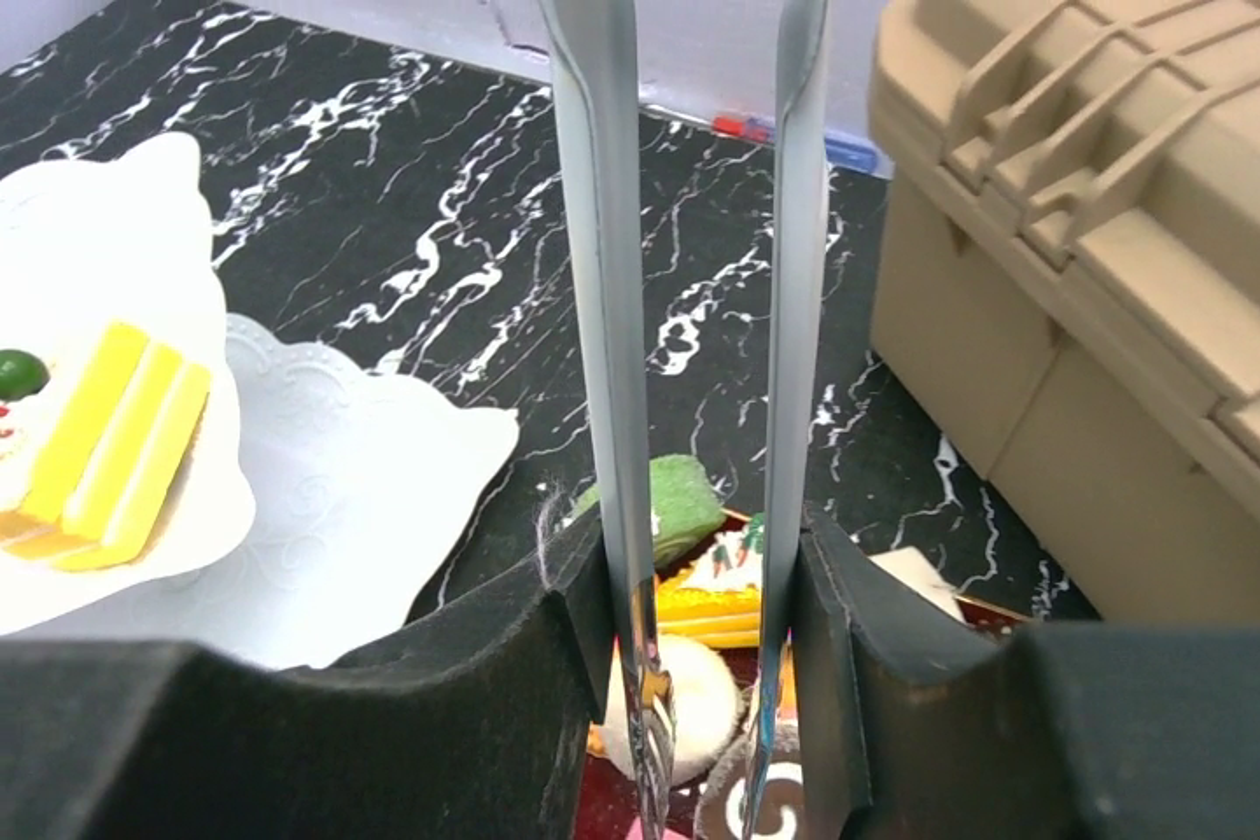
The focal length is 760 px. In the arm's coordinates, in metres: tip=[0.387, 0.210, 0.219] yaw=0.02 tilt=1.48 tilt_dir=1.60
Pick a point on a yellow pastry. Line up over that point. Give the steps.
Yellow pastry: at (95, 433)
Spot straight below the gripper: (724, 726)
Gap right in the image ≈ -0.169 m
Gap up in the image ≈ 0.046 m
Image right, in the arm's axes = (cos(yaw), sin(yaw)) = (cos(0.02), sin(0.02)) = (1.000, 0.020)
Image up, in the arm's axes = (-sin(yaw), cos(yaw)) = (-0.020, 1.000)
Move = gap right × image right + gap up × image up = -0.169 × (1.000, 0.020) + 0.046 × (-0.020, 1.000) = (-0.170, 0.043) m
Goal = tip + move = (0.387, 0.210) + (-0.170, 0.043) = (0.217, 0.253) m
Length of the move = √((-0.170)² + 0.043²) = 0.175 m
Lined up to begin with (within 0.02 m)? 0.175 ≥ 0.02, so no
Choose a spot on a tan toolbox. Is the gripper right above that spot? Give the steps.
Tan toolbox: at (1176, 328)
Spot straight below the gripper: (724, 726)
Gap right in the image ≈ 0.123 m
Gap up in the image ≈ 0.064 m
Image right, in the arm's axes = (cos(yaw), sin(yaw)) = (cos(0.02), sin(0.02)) = (1.000, 0.020)
Image up, in the arm's axes = (-sin(yaw), cos(yaw)) = (-0.020, 1.000)
Move = gap right × image right + gap up × image up = 0.123 × (1.000, 0.020) + 0.064 × (-0.020, 1.000) = (0.122, 0.066) m
Goal = tip + move = (0.387, 0.210) + (0.122, 0.066) = (0.509, 0.276) m
Length of the move = √(0.122² + 0.066²) = 0.139 m
Lined up (within 0.02 m)? 0.139 ≥ 0.02, so no
